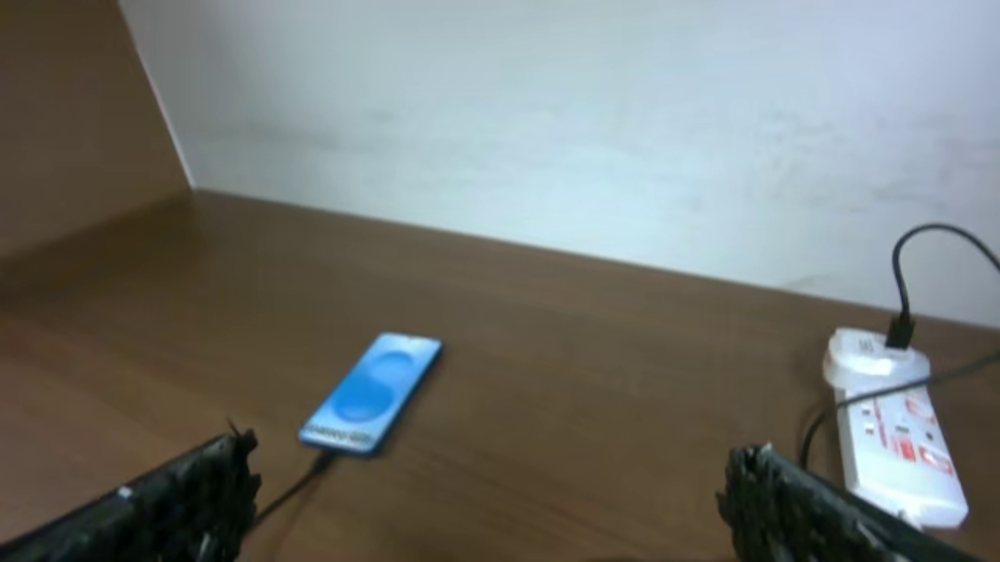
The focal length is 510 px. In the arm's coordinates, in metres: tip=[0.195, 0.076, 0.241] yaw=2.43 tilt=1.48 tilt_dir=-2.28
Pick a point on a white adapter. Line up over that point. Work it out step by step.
White adapter: at (900, 475)
Where the gripper would land: below the image
Offset right in the image ~ 0.271 m
Offset up in the image ~ 0.176 m
Image right, in the arm's axes = (cos(yaw), sin(yaw)) = (cos(2.43), sin(2.43)) = (-0.757, 0.653)
Image up, in the arm's axes = (-sin(yaw), cos(yaw)) = (-0.653, -0.757)
Move = offset right * image right + offset up * image up = 0.271 * (-0.757, 0.653) + 0.176 * (-0.653, -0.757) = (-0.320, 0.044) m
Target = tip + move = (0.195, 0.076) + (-0.320, 0.044) = (-0.125, 0.120) m
Distance to move = sqrt((-0.320)**2 + 0.044**2) = 0.323 m
Lined up already (within 0.02 m)? 0.323 >= 0.02, so no
